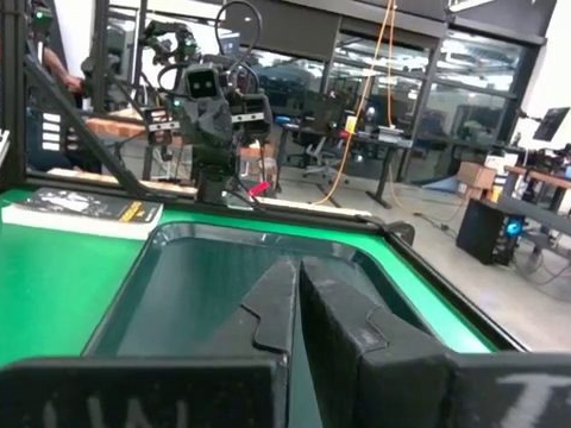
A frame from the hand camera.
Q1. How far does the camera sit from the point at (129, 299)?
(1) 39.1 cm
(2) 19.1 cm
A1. (1)

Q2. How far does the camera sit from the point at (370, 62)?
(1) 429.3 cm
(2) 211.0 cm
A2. (1)

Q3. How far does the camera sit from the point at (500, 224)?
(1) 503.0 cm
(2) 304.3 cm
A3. (2)

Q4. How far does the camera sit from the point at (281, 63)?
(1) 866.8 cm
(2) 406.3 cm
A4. (2)

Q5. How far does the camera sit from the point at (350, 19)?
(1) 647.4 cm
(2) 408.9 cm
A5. (2)

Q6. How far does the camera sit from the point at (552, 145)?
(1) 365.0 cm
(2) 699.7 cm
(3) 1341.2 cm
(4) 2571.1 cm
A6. (1)

